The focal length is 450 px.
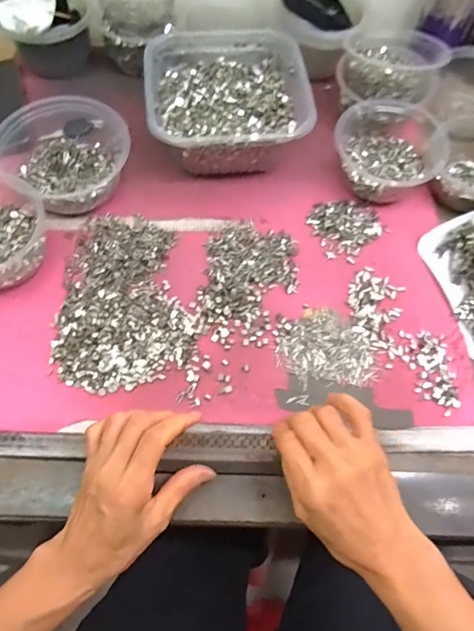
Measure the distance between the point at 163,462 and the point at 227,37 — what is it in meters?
0.482

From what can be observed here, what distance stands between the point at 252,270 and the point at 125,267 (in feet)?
0.425

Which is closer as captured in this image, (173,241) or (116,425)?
(116,425)

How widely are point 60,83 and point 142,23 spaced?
14.4 centimetres

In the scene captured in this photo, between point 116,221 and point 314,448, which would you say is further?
point 116,221

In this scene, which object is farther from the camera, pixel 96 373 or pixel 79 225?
pixel 79 225

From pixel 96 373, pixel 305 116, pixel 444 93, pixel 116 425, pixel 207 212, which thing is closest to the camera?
pixel 116 425

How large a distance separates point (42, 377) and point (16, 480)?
87 millimetres

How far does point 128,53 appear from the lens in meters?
0.559

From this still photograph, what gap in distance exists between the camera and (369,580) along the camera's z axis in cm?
30.4

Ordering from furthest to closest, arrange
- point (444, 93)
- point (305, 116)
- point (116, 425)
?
point (444, 93), point (305, 116), point (116, 425)

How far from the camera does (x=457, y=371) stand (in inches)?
16.71

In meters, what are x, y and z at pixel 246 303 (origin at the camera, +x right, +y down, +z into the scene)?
(0.010, -0.012, 0.446)

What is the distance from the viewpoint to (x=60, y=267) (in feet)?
1.510

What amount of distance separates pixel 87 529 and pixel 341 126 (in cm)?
44.5

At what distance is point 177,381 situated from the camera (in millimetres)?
412

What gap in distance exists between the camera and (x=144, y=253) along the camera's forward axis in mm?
465

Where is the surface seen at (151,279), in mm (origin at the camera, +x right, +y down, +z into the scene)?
(-87, -36, 457)

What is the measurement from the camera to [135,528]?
0.330 meters

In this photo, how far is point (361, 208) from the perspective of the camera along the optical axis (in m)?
0.505

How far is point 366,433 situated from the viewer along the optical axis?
332 millimetres

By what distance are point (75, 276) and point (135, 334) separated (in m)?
0.091

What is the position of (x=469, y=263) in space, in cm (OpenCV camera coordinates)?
(24.4, -5.5, 47.3)
